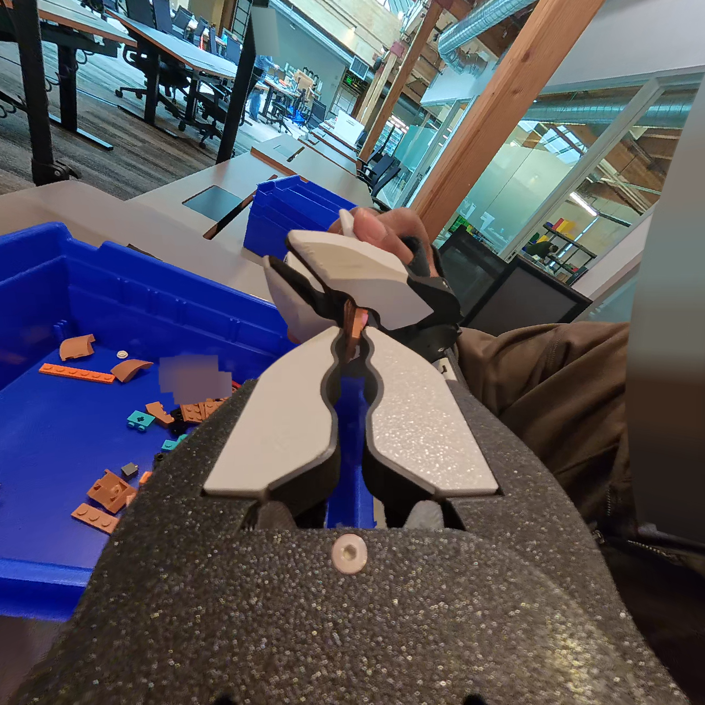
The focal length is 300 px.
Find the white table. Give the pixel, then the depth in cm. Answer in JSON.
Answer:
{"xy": [175, 226], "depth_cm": 54.0}

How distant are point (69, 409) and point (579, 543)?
312 millimetres

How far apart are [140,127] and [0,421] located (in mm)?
4100

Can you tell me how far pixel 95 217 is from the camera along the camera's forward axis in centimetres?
44.9

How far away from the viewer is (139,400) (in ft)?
0.84

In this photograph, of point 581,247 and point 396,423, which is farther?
point 581,247

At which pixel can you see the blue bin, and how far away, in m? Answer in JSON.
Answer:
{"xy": [160, 301], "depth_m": 0.259}

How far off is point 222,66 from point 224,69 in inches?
10.76

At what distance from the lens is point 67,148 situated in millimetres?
2083

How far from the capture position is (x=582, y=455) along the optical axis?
32.5cm

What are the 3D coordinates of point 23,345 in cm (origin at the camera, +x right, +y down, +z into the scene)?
(-24.8, -0.5, 22.3)

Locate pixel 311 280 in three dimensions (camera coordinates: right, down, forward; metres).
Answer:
(-0.018, -0.032, 0.132)

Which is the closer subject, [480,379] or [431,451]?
[431,451]

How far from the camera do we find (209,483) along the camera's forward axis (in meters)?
0.07

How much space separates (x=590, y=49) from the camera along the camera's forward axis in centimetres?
285.8

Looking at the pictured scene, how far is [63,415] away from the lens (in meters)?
0.22

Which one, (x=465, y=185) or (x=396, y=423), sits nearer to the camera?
(x=396, y=423)

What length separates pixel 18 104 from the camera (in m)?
1.94

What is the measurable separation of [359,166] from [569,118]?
2.88 meters
